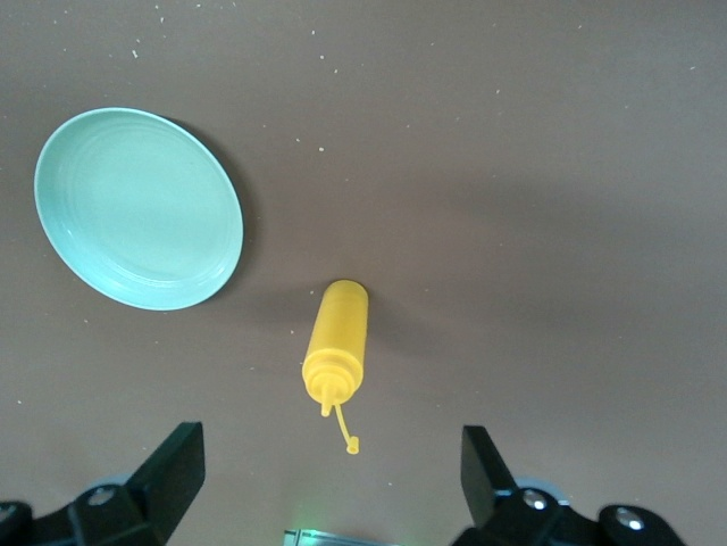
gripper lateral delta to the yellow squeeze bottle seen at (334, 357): left: 1.2 cm
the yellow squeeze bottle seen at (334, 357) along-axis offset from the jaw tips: 17.1 cm
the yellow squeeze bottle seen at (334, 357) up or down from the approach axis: down
